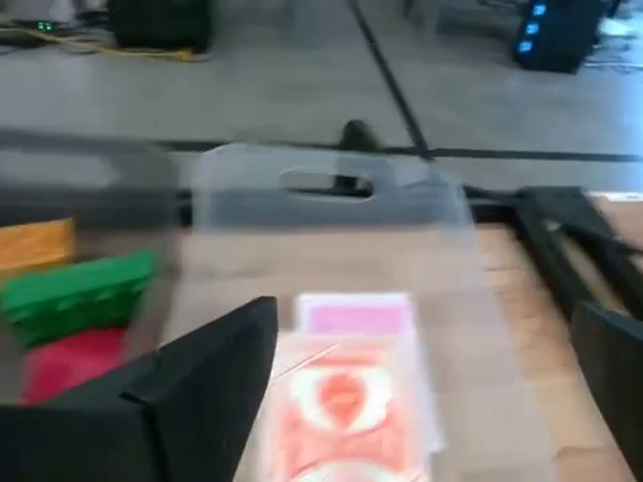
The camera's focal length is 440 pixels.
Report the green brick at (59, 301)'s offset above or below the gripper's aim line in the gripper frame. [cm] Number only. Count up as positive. -4.2
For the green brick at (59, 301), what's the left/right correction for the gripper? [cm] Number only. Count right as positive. -16.6
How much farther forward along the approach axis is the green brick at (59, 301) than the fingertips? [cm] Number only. 8.5
